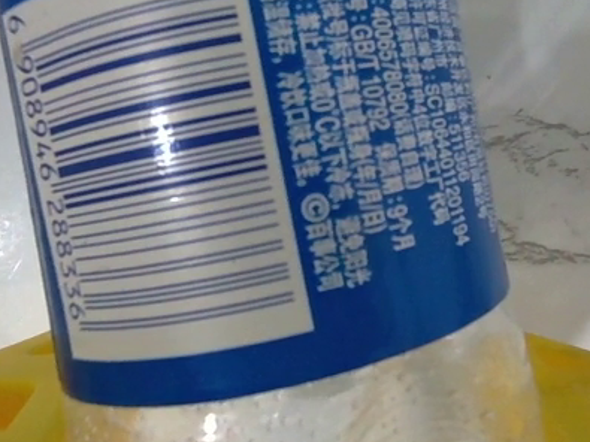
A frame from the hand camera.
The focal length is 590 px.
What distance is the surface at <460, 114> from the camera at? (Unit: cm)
6.2
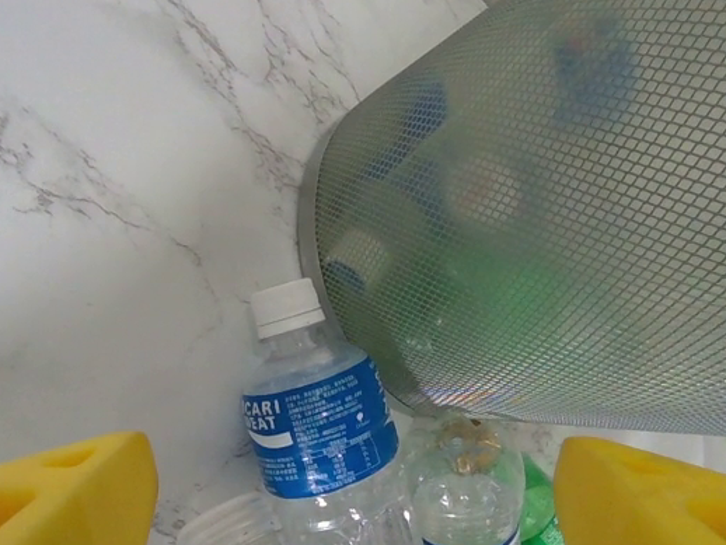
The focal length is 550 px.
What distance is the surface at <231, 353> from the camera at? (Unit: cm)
26.4
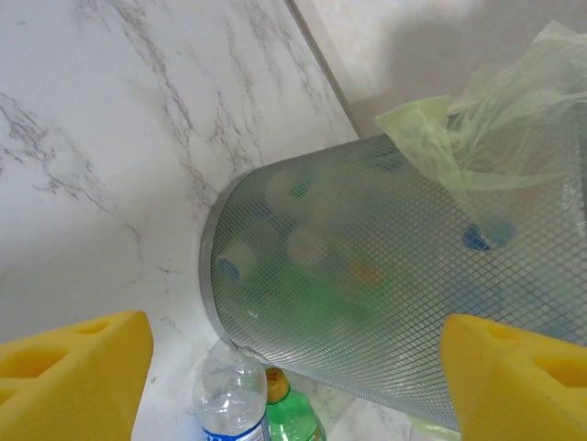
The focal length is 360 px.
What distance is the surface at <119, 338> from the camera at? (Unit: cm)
8.0
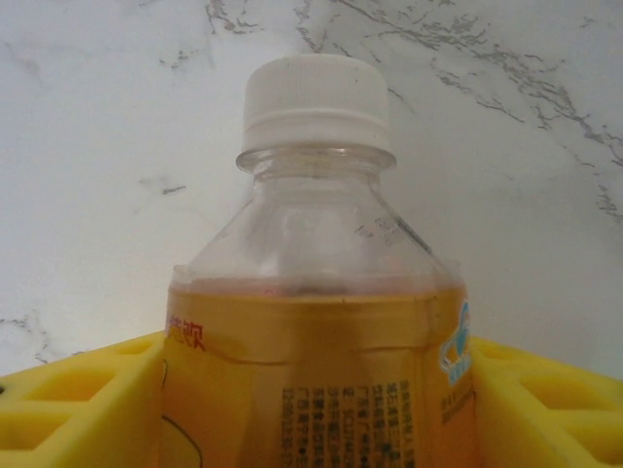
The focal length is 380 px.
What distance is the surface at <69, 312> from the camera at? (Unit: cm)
10.4
